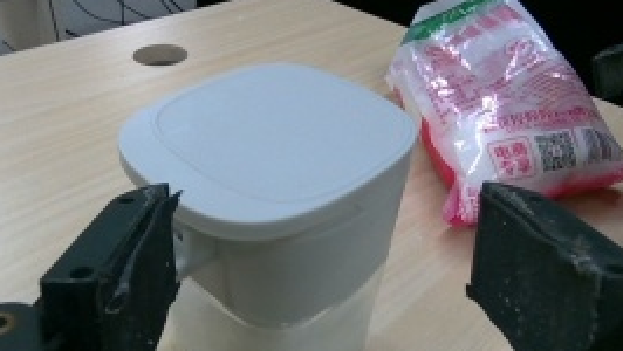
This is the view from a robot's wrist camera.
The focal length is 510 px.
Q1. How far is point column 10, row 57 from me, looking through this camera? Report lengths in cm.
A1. 44 centimeters

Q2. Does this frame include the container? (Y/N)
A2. Y

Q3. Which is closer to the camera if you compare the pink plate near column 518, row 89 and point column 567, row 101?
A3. No pink plate in this image

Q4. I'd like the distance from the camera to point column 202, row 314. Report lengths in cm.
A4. 17 centimeters

